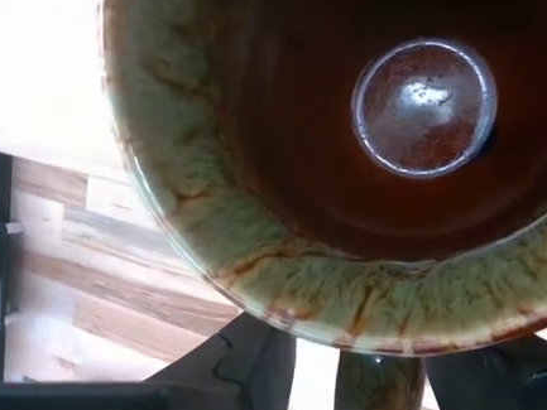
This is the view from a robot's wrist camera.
<question>Estimate how far the olive-tan mug located at (x=289, y=279) sits to the left or right of the gripper tips.</question>
<answer>0.015 m to the left</answer>
<question>Tell me the distance from the viewpoint to the olive-tan mug located at (x=289, y=279).
a: 0.065 m
b: 0.118 m
c: 0.036 m</question>
<answer>a</answer>
<question>To aim the TCP right at the olive-tan mug located at (x=289, y=279), is that up or down in the image?
a: down
b: up</question>
<answer>b</answer>
